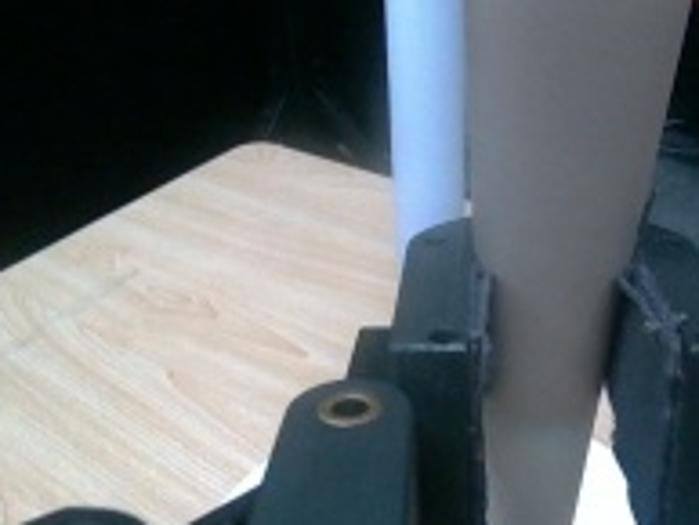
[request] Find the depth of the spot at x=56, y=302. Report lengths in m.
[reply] 0.525 metres
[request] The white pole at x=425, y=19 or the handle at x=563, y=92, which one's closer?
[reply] The handle
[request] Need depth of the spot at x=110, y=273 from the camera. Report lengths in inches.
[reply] 21.6 inches
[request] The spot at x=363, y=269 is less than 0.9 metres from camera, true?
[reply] Yes
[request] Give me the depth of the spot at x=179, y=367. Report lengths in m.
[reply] 0.459 metres
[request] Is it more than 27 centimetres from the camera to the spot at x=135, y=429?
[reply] Yes
